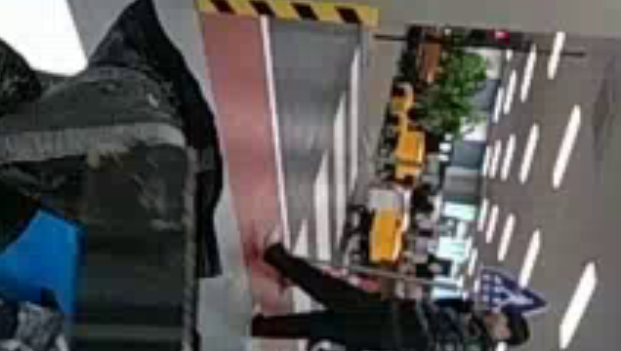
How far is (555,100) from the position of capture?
6.171 metres

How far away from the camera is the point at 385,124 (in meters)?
6.636

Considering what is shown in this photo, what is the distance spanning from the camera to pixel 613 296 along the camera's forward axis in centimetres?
459.6

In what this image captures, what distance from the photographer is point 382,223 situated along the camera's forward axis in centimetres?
630.5

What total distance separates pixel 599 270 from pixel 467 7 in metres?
3.108

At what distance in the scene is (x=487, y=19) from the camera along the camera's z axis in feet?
8.155

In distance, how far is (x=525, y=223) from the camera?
634.0cm

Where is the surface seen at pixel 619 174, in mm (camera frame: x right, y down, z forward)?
(2202, -18, 4815)

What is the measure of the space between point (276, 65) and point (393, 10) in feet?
4.914

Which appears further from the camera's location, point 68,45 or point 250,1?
point 250,1

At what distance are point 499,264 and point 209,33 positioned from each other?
4.590 metres

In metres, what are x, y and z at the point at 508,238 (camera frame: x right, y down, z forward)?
(1.908, 0.609, 6.479)

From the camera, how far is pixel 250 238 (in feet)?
12.772

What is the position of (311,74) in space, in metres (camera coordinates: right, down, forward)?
(0.000, -0.771, 4.819)

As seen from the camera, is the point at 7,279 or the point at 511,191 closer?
the point at 7,279

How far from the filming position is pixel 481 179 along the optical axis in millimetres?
6500

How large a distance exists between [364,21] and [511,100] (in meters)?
4.148

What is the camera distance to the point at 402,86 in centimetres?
656.6

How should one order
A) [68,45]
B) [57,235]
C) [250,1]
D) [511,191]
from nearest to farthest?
1. [57,235]
2. [68,45]
3. [250,1]
4. [511,191]

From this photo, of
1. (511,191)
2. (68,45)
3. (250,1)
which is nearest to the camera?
(68,45)

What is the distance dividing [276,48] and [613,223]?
276.4 centimetres

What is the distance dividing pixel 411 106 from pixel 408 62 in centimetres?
44.8
